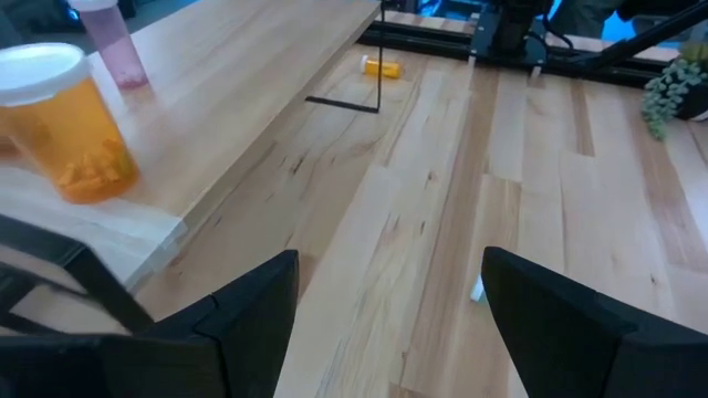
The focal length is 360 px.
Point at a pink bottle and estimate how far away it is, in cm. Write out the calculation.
Location: (118, 66)
Endpoints: (96, 48), (127, 30)
Size in pixels = √((127 - 96)² + (48 - 30)²) = 36 px
Real size ≈ 2.4 cm
Distance = focal length · real size / size in pixels = 360 · 2.4 / 36 = 24.0 cm
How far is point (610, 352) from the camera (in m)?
0.059
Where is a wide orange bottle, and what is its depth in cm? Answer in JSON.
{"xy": [64, 133], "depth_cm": 15.6}
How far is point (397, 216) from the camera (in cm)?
37.8
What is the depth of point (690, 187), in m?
0.413
